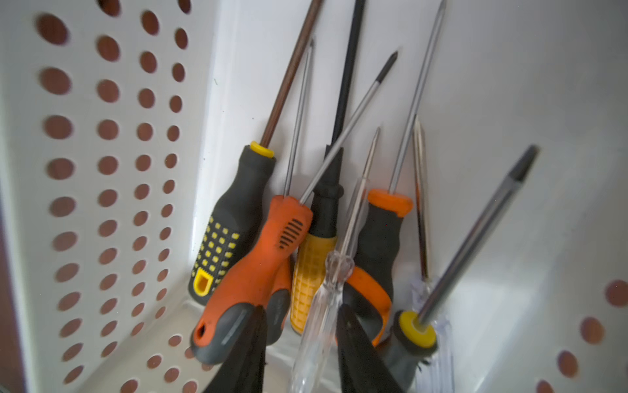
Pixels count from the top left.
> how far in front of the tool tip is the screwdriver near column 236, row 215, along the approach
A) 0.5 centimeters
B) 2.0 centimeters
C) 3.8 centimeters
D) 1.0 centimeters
C)
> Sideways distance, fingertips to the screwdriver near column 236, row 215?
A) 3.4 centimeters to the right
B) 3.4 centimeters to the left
B)
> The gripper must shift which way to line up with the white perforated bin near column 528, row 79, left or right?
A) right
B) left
A)
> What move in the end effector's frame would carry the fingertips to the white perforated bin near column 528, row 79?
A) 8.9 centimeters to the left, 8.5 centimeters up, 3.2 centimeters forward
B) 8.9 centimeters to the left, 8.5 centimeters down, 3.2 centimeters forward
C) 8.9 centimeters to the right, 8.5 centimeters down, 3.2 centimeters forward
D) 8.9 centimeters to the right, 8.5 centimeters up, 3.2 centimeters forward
D)
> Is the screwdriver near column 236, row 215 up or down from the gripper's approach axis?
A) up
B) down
A)
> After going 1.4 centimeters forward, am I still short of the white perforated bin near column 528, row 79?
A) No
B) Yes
B)
